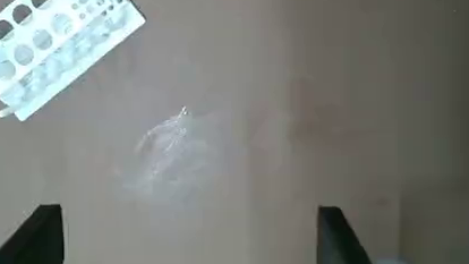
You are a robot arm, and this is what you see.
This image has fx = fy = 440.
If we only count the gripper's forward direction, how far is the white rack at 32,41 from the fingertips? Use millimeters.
332 mm

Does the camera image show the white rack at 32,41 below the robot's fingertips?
nope

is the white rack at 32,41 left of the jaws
yep

